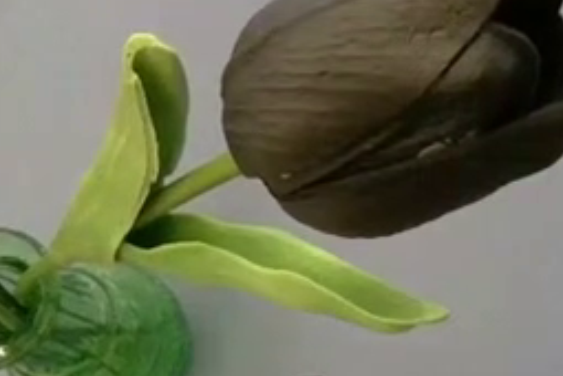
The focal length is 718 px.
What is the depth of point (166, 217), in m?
0.155
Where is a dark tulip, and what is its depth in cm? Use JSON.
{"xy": [404, 87], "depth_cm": 7.7}
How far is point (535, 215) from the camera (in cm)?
37.0
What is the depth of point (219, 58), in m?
0.401
